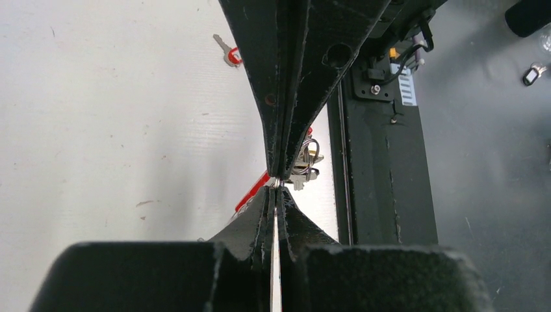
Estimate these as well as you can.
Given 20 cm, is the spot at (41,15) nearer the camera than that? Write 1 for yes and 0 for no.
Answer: 0
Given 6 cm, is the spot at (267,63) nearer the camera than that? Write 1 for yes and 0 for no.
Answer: 0
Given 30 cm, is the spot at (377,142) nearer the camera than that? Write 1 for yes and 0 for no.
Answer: 0
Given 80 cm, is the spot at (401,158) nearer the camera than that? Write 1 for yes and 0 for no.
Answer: 1
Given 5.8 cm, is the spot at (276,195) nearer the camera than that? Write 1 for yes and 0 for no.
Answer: 0
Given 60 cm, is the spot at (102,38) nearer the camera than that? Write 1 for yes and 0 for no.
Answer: 1
